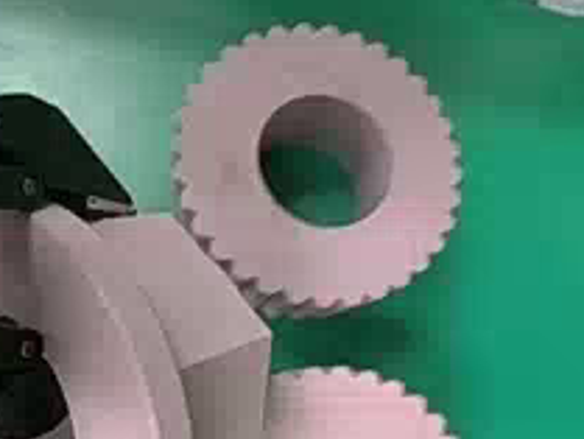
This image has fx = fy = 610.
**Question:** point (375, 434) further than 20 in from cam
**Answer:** No.

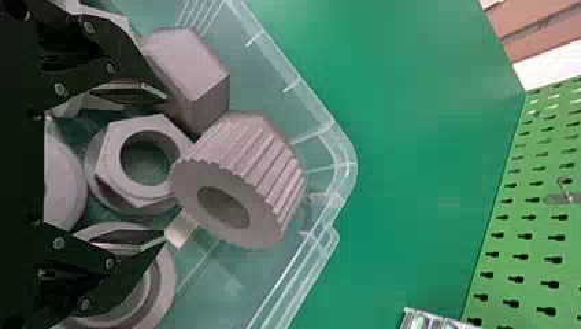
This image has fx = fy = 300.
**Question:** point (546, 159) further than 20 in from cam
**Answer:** Yes.

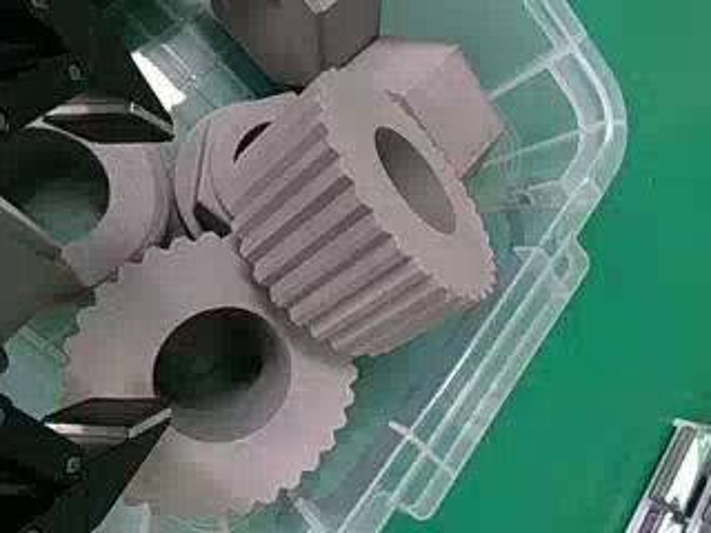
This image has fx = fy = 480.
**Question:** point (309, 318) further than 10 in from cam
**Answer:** No.

